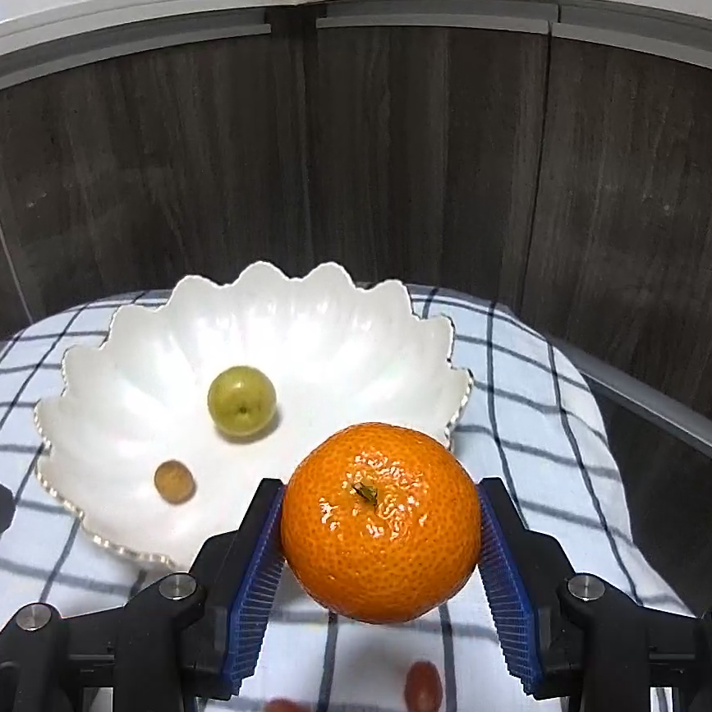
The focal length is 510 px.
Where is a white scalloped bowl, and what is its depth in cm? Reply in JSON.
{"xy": [342, 353], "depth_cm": 40.1}
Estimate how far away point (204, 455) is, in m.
0.33
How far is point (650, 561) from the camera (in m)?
0.53
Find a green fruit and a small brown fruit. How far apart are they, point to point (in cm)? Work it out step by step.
Green fruit: at (242, 397), depth ≈ 32.5 cm
Small brown fruit: at (424, 694), depth ≈ 19.6 cm
Difference in the image plane ≈ 17.0 cm
Depth difference = 32.5 − 19.6 = 12.9 cm
Straight-line distance = √(difference in the image plane² + depth difference²) = √(17.0² + 12.9²) = 21.3 cm
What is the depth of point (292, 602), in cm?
25.2
